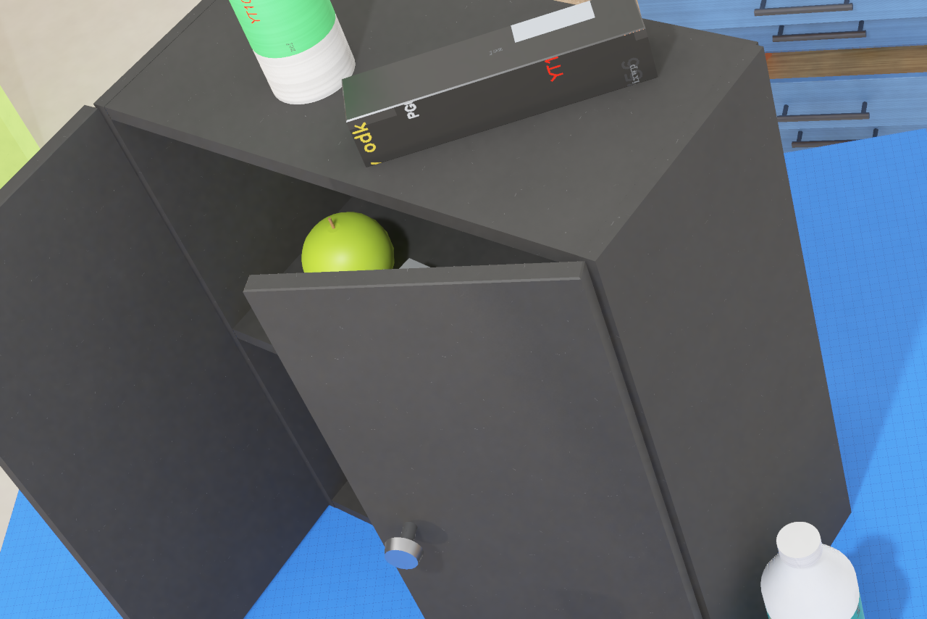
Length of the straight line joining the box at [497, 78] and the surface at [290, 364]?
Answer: 22.0 cm
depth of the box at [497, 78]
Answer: Close to 96.4 cm.
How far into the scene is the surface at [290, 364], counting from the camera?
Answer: The surface at [290, 364] sits about 100.0 cm away.
